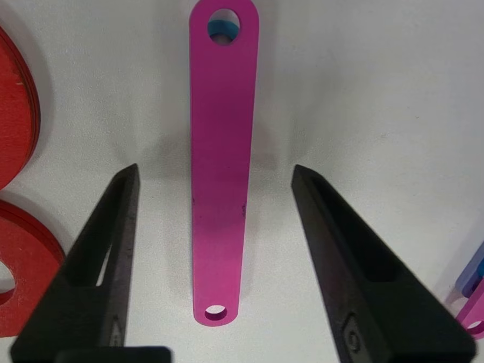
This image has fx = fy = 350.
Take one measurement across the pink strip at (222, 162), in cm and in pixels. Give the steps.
Real size ≈ 1.9 cm
Edge pixels: (191, 162), (249, 162)
Apparent size = 249 - 191 = 58 px
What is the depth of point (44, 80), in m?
0.11
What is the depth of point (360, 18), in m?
0.11
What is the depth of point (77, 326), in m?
0.07
